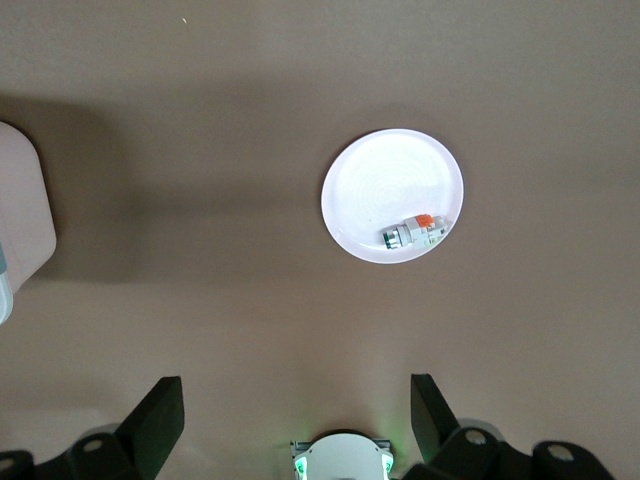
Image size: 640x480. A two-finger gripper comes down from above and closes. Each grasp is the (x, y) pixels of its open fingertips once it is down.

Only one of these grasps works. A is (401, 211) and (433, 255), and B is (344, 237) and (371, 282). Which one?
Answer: A

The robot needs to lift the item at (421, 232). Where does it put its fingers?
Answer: [[396, 215], [414, 263]]

